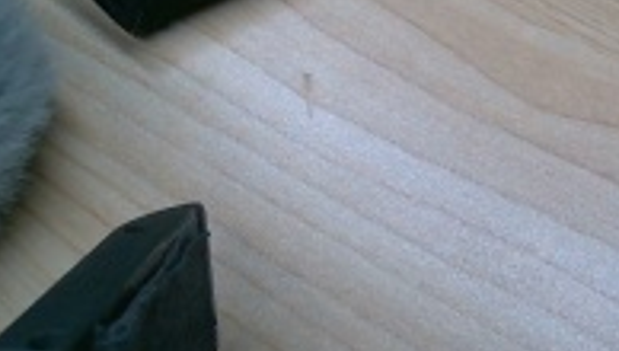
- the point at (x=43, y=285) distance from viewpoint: 114 millimetres.
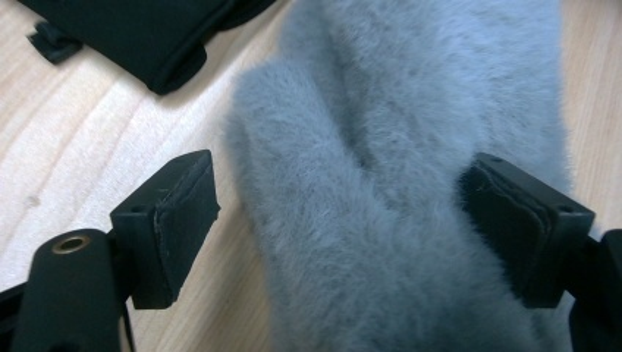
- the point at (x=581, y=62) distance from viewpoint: 180 millimetres.
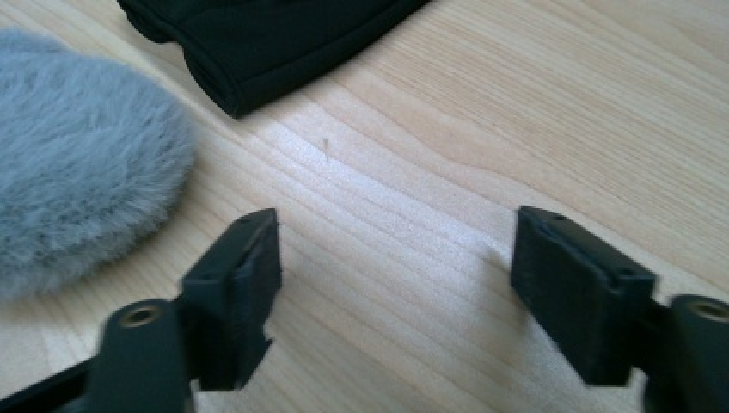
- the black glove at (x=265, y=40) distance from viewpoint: 134 millimetres.
